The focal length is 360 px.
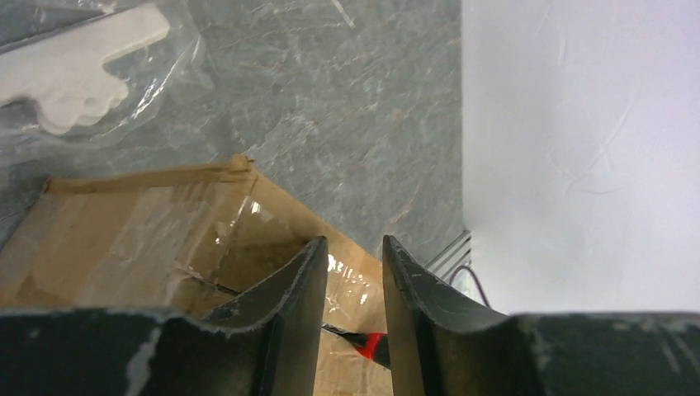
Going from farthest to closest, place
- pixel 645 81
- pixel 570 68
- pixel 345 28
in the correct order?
pixel 570 68 → pixel 645 81 → pixel 345 28

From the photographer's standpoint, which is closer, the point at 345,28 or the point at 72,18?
the point at 72,18

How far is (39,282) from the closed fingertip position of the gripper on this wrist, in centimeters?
14.7

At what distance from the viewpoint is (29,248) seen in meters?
0.18

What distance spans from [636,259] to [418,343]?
740 mm

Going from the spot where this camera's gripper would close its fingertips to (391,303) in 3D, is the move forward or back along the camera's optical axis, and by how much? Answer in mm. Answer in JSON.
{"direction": "back", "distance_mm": 42}

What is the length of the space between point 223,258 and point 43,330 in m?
0.09

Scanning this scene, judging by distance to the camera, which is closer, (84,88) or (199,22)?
(84,88)

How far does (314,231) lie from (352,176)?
284 millimetres

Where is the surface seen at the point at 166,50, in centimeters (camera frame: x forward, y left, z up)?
(24.6, 13.1, 10.3)

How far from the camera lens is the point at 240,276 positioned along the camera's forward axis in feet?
0.41

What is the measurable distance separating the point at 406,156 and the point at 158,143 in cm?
35.9

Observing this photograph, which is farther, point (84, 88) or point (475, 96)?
point (475, 96)

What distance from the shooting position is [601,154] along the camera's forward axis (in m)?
0.61

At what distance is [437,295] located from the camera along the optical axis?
0.09m

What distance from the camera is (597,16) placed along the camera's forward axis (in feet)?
1.85

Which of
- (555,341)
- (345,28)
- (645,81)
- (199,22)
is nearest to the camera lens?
(555,341)

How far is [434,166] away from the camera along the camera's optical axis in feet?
2.03

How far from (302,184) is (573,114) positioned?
20.47 inches

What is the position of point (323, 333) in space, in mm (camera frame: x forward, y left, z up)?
(153, 14, -58)

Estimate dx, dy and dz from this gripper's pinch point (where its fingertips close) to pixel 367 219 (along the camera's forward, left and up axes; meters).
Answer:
(0.318, -0.018, -0.007)

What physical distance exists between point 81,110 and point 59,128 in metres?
0.02

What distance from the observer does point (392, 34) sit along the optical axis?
0.47 metres

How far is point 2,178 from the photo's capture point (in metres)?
0.19

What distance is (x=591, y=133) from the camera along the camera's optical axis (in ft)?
2.00

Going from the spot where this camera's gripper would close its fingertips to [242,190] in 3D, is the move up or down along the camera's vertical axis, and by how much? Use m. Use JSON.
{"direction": "up", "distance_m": 0.022}

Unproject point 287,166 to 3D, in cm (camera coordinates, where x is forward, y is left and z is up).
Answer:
(34.6, 6.6, 3.2)
